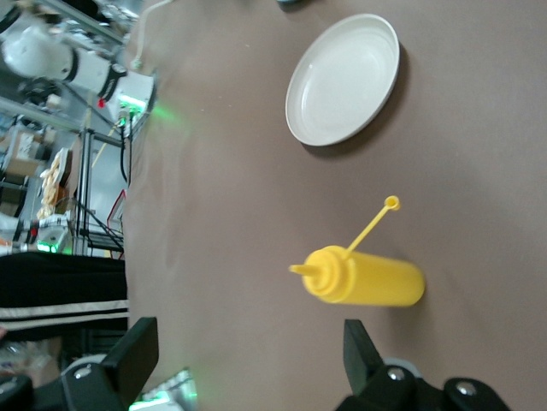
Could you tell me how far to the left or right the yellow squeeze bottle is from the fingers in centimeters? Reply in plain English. The off-center distance of the yellow squeeze bottle from the gripper centerline is 6.0 cm to the right.
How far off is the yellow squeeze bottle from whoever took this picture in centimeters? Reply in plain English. The range from the camera to the yellow squeeze bottle is 25.2 cm.
